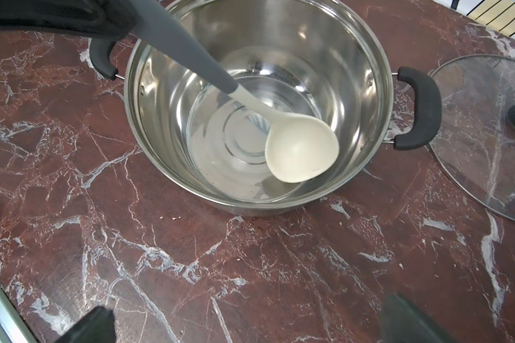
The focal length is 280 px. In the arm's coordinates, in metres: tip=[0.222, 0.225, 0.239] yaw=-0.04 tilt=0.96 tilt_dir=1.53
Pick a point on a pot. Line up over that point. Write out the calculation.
Pot: at (288, 39)
Where the gripper would land: (244, 310)
Gap right in the picture ≈ 0.051 m
Gap up in the picture ≈ 0.287 m
Picture right, in the arm's axes = (cos(yaw), sin(yaw)) = (cos(-0.04), sin(-0.04)) = (0.999, -0.040)
Picture up, in the arm's axes = (-sin(yaw), cos(yaw)) = (0.040, 0.999)
Move = gap right × picture right + gap up × picture up = 0.051 × (0.999, -0.040) + 0.287 × (0.040, 0.999) = (0.062, 0.285) m
New position = tip + move = (0.222, 0.225) + (0.062, 0.285) = (0.284, 0.510) m
Distance to move = √(0.062² + 0.285²) = 0.292 m
Already lined up (within 0.02 m)? 0.292 ≥ 0.02, so no
